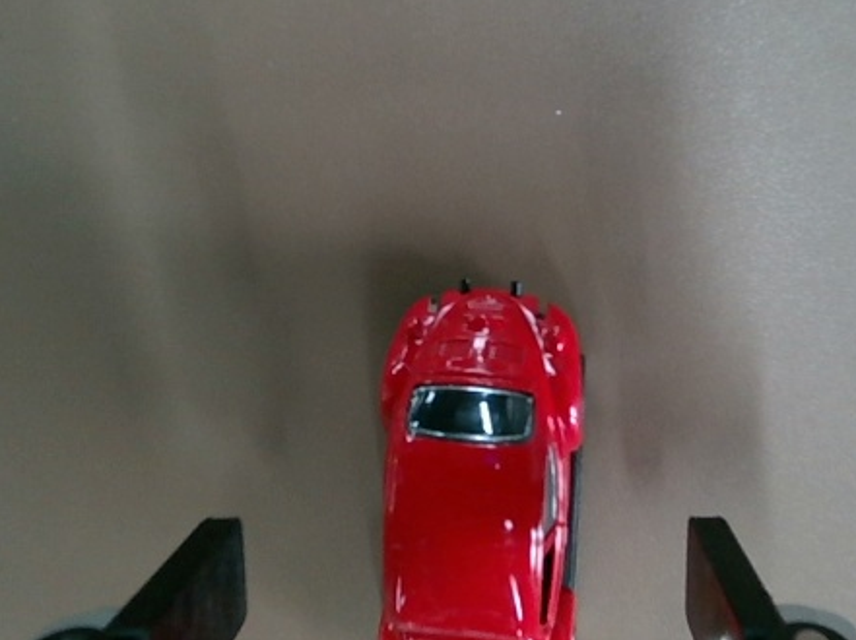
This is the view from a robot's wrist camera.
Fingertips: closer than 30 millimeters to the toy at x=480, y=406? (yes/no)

no

